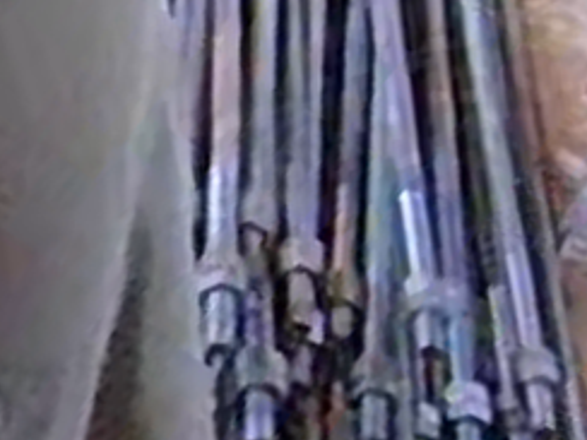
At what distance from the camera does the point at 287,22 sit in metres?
0.834

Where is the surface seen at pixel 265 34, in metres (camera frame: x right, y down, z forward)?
(-0.013, -0.090, 0.813)

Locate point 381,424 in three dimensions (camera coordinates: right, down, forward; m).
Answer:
(0.035, 0.080, 0.656)

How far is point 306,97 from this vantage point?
2.597 feet

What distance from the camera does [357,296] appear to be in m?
0.702

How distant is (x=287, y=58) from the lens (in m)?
0.814

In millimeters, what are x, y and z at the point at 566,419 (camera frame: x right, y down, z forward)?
(119, 87, 724)

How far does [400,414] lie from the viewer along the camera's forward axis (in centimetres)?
67.0

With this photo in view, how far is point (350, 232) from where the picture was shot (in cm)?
72.9

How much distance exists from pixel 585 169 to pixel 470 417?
0.220 meters

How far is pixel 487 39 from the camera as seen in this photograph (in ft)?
3.023

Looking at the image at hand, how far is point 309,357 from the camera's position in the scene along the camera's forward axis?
2.183 feet

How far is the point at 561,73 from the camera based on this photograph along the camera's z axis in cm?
99.4
